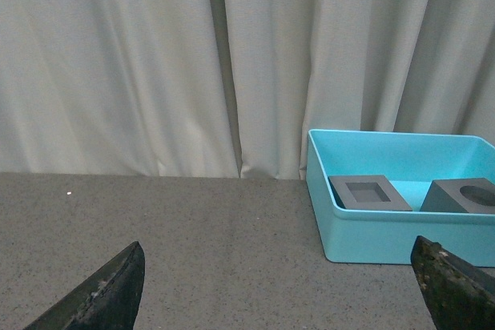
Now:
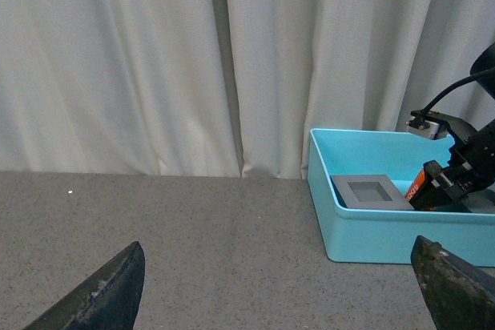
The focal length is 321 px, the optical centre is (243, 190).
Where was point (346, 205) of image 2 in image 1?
[344, 206]
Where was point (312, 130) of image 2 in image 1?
[311, 131]
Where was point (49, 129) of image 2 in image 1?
[47, 130]
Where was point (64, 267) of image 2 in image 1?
[62, 269]
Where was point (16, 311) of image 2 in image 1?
[14, 312]
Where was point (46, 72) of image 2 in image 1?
[44, 74]
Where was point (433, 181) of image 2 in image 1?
moved
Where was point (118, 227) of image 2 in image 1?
[117, 228]
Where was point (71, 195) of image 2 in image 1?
[70, 197]
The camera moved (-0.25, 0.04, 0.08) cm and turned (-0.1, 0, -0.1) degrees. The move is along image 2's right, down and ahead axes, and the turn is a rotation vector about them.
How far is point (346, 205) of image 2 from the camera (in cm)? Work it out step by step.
In image 1: (344, 206)
Lens distortion: small
Corrected for the turn = (344, 206) rotated by (0.1, 0, 0.1) degrees = (344, 206)
Disparity in x = 344 - 346 = -2 px, too small to triangulate
Estimated depth: about 42.3 cm
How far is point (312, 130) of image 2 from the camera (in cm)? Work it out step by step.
In image 1: (311, 131)
Lens distortion: small
Corrected for the turn = (311, 131) rotated by (0.1, 0, 0.1) degrees = (311, 131)
Disparity in x = 311 - 312 = -1 px, too small to triangulate
Estimated depth: about 57.6 cm
